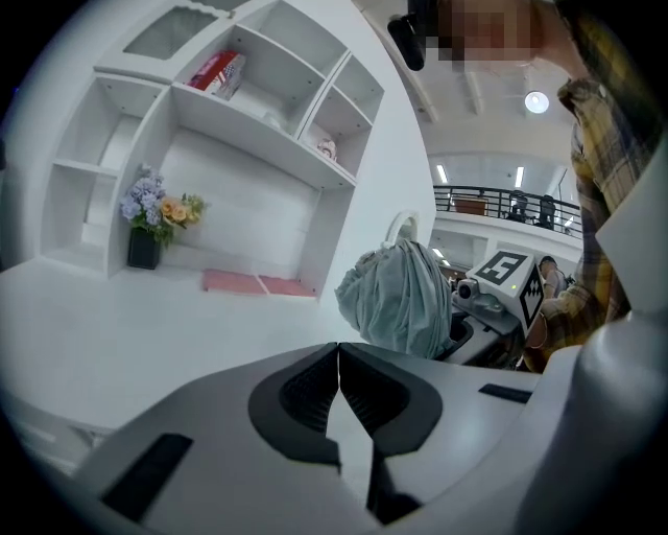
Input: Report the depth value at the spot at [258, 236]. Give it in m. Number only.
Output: 0.633
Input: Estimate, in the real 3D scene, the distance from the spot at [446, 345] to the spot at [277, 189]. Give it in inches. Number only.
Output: 29.4
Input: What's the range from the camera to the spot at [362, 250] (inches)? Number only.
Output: 43.6
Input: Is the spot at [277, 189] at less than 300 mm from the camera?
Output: no
